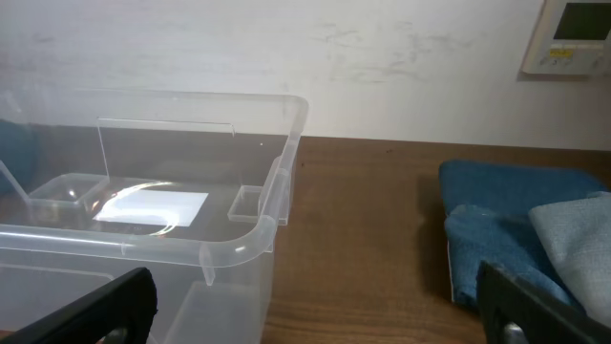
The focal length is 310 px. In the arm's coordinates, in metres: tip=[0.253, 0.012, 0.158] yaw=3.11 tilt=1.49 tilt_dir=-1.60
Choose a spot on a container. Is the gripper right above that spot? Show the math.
Container: at (147, 173)
Going straight down, the gripper lands: below the picture
Error right in the picture ≈ -0.230 m
Error up in the picture ≈ 0.332 m
Picture right, in the arm's axes = (cos(yaw), sin(yaw)) = (cos(3.11), sin(3.11)) = (-1.000, 0.032)
Picture up, in the arm's axes = (-sin(yaw), cos(yaw)) = (-0.032, -1.000)
Move = error right × picture right + error up × picture up = -0.230 × (-1.000, 0.032) + 0.332 × (-0.032, -1.000) = (0.219, -0.339) m
Target = tip + move = (0.253, 0.012) + (0.219, -0.339) = (0.472, -0.327) m
Distance to move = √(0.219² + (-0.339)²) = 0.404 m
Lined up (within 0.02 m)? 0.404 ≥ 0.02, so no
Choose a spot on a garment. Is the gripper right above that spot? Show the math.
Garment: at (571, 224)
Going straight down, the gripper lands: below the picture
Error right in the picture ≈ 0.229 m
Error up in the picture ≈ 0.141 m
Picture right, in the arm's axes = (cos(yaw), sin(yaw)) = (cos(3.11), sin(3.11)) = (-1.000, 0.032)
Picture up, in the arm's axes = (-sin(yaw), cos(yaw)) = (-0.032, -1.000)
Move = error right × picture right + error up × picture up = 0.229 × (-1.000, 0.032) + 0.141 × (-0.032, -1.000) = (-0.234, -0.134) m
Target = tip + move = (0.253, 0.012) + (-0.234, -0.134) = (0.019, -0.122) m
Distance to move = √((-0.234)² + (-0.134)²) = 0.270 m
Lined up (within 0.02 m)? 0.270 ≥ 0.02, so no
